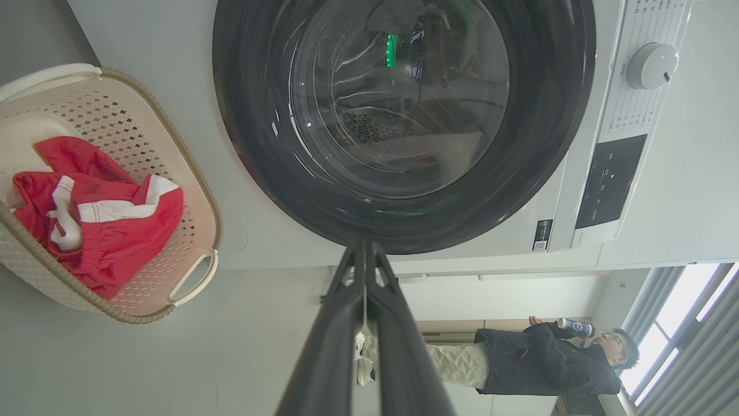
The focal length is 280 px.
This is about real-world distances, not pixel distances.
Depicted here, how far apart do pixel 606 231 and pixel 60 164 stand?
0.82 metres

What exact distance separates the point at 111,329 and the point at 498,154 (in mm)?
625

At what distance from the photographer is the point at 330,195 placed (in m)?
0.44

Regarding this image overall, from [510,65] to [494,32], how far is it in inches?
1.77

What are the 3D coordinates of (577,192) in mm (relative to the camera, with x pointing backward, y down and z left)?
(-440, -19, -329)

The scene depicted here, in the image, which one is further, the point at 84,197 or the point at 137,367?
the point at 137,367

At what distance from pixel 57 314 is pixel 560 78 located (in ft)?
2.22

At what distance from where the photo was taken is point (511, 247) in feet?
1.62

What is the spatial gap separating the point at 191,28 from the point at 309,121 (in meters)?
0.19

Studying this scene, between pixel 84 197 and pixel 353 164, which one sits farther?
pixel 353 164

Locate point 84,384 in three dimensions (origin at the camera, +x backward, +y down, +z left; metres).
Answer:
(-0.365, 0.245, 0.388)

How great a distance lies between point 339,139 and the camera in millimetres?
452

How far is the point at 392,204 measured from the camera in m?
0.46

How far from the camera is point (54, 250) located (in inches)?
11.16

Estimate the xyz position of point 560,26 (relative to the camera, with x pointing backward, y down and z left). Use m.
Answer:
(-0.285, -0.186, -0.200)

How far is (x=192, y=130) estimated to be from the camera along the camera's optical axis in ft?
1.44

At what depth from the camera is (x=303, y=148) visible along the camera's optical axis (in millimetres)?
432

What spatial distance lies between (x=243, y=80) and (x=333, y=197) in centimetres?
20.2

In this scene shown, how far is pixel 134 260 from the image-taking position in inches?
14.29

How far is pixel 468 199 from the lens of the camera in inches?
16.79
